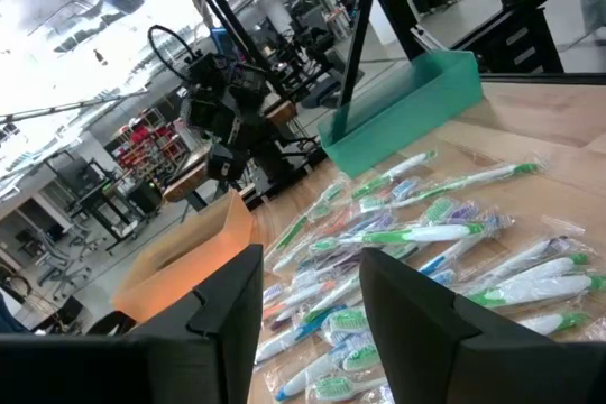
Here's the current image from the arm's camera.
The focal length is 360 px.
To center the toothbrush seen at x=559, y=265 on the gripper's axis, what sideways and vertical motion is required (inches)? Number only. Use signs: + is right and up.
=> (7, -3)
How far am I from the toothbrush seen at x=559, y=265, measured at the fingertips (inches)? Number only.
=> 9
